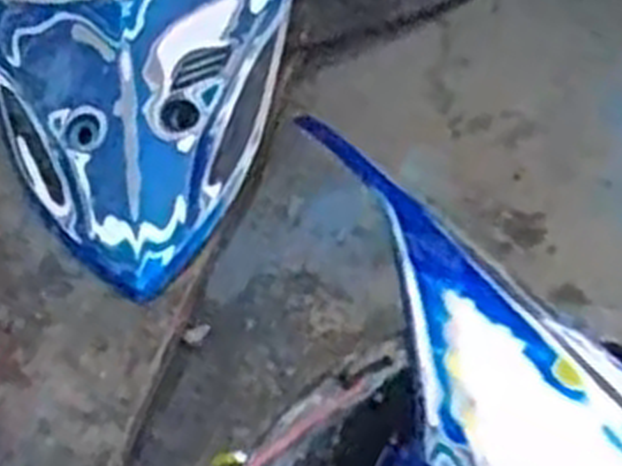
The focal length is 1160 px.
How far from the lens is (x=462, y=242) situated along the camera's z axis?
1.837 ft

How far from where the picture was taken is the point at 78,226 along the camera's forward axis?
833mm

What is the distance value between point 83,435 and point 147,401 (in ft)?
0.157

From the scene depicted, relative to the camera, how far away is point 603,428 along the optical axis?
0.480 metres

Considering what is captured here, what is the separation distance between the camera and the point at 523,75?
0.963 m

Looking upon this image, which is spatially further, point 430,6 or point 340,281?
point 430,6

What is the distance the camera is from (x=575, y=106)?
95.3cm

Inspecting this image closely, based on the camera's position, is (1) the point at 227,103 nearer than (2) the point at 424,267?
No

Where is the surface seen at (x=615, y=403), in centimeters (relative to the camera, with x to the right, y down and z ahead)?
(12.1, 6.8, 48.7)

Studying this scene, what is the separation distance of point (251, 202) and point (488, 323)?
1.253ft

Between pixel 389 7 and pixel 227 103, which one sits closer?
pixel 227 103

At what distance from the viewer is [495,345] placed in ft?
1.691

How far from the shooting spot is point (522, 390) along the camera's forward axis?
0.498 m

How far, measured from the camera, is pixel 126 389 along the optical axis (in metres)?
0.770

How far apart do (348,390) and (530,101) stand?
49.3 centimetres

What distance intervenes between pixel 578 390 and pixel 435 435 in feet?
0.199

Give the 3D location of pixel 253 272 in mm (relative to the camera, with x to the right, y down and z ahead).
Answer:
(-42, 29, 853)

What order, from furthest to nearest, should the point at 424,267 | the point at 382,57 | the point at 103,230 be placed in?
the point at 382,57 → the point at 103,230 → the point at 424,267

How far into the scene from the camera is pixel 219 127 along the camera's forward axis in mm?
862

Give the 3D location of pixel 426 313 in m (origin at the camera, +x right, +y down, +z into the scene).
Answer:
(0.051, 0.036, 0.531)

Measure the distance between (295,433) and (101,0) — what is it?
1.651 ft

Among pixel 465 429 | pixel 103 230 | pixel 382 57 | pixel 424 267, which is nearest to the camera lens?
pixel 465 429

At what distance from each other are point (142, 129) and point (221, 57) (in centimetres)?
9.1
